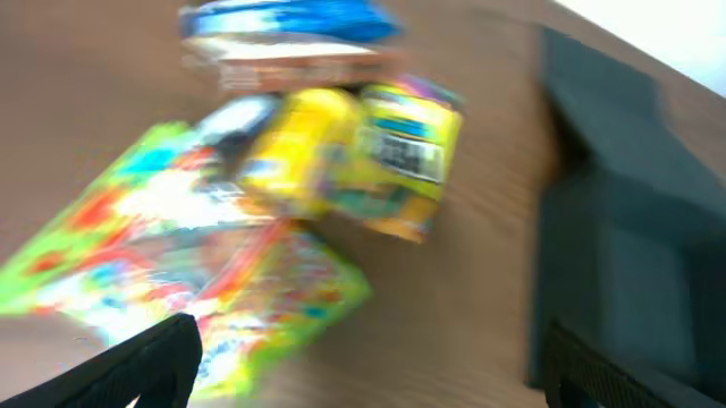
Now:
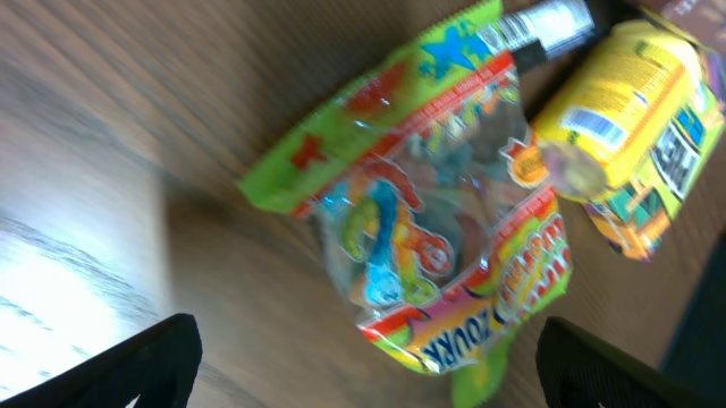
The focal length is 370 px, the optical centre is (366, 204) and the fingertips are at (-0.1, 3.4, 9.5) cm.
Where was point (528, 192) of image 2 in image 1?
[255, 229]
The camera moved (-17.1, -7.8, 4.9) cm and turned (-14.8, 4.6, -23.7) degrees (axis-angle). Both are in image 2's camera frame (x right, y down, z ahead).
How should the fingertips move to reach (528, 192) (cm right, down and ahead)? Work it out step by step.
In image 1: (255, 229)
Lens distortion: small
Corrected for the turn = (255, 229) rotated by (14.8, -4.6, 23.7) degrees = (238, 78)
Shift in x = 238 - 528 = -290 px
Pixels from centre = 238 - 366 = -128 px
Depth = (focal length × move right - pixels from centre × move ahead) / shift = (370 × (-17.1) - (-128) × 4.9) / (-290) = (-6327 - (-627.2)) / (-290) = -5699.8 / (-290) = 19.7 cm
Right of the camera = (x - centre x) × depth / focal length = (528 - 366) × 19.7 / 370 = 8.6 cm
Down from the camera = (y - centre y) × depth / focal length = (192 - 204) × 19.7 / 370 = -0.6 cm
From the fingertips = (right, down, depth) - fingertips = (8.6, -0.6, 19.7) - (-0.1, 3.4, 9.5) = (8.7, -4.0, 10.2) cm
Would closing now pinch that exact spot? no
